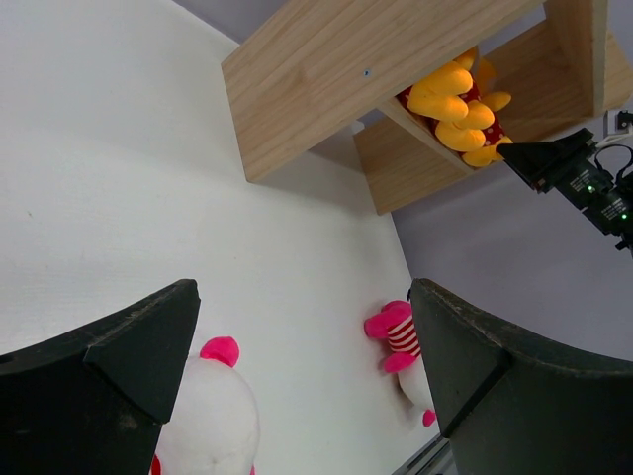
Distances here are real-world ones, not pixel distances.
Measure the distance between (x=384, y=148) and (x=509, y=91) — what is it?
261mm

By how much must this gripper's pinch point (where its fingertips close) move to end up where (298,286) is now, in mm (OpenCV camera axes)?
(-23, 44, 386)

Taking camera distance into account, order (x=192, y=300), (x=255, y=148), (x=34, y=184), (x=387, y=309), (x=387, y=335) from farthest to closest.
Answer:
(x=387, y=309) → (x=387, y=335) → (x=255, y=148) → (x=34, y=184) → (x=192, y=300)

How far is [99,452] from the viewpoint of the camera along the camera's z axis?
0.083 meters

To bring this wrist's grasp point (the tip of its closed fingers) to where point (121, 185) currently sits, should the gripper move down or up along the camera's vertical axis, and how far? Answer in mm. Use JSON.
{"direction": "up", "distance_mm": 72}

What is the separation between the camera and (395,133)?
0.826 metres

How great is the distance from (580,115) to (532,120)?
69 millimetres

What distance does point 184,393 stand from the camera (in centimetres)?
27.9

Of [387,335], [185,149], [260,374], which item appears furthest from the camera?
[387,335]

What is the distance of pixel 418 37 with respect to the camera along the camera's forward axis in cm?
39.5

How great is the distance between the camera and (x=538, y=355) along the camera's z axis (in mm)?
73

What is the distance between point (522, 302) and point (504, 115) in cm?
36.5

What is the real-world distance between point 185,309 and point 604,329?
799mm

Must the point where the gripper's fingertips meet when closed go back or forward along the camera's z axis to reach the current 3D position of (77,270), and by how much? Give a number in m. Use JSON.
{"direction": "forward", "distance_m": 0.164}

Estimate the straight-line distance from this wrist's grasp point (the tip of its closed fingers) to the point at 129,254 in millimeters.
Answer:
265

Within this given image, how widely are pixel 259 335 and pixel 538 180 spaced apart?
1.516ft

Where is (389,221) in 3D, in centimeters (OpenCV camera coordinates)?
(15.9, -5.0, 88.3)

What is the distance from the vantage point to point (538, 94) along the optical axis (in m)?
0.664

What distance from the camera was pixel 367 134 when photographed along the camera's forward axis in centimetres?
86.9

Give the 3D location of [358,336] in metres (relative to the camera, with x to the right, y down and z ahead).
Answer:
(0.062, 0.148, 0.611)

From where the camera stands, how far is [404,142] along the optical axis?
813 mm

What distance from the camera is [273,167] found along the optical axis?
0.509 m

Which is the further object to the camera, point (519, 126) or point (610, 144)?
point (519, 126)

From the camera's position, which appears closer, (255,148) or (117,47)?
(117,47)

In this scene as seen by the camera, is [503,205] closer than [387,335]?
No

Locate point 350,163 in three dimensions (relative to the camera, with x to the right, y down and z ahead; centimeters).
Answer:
(6.7, -17.0, 82.9)

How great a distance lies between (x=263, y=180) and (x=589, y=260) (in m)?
0.612
